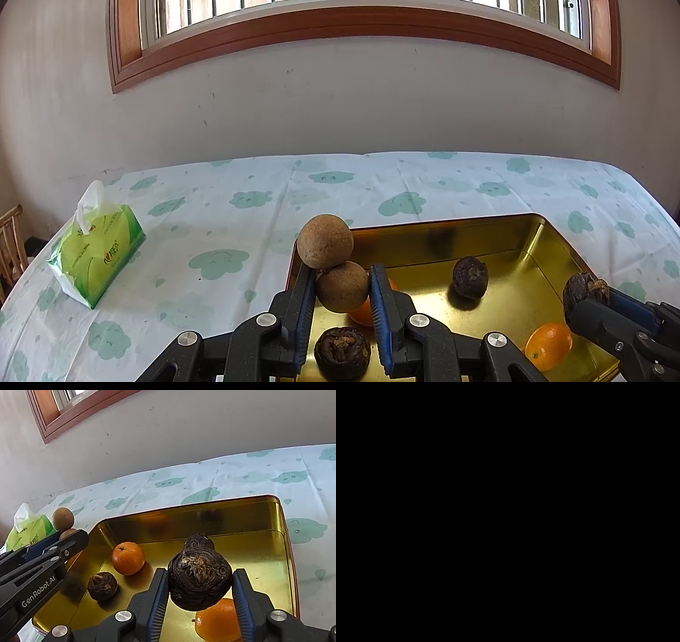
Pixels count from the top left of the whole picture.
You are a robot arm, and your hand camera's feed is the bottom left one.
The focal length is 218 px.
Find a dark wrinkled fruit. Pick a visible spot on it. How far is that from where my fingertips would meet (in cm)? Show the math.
Where the fingertips would meet: at (202, 580), depth ~ 12.9 cm
Dark wrinkled fruit: at (200, 583), depth ~ 11.2 cm
Forward = object depth - fingertip depth = 11.2 - 12.9 = -1.7 cm
Right of the fingertips ~ -0.1 cm
Down from the fingertips ~ -0.3 cm
Total distance = sqrt(forward**2 + right**2 + down**2) = sqrt((-1.7)**2 + (-0.1)**2 + (-0.3)**2) = 1.7 cm
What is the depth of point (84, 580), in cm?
24.4
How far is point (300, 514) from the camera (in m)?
0.256
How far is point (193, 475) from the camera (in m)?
0.449
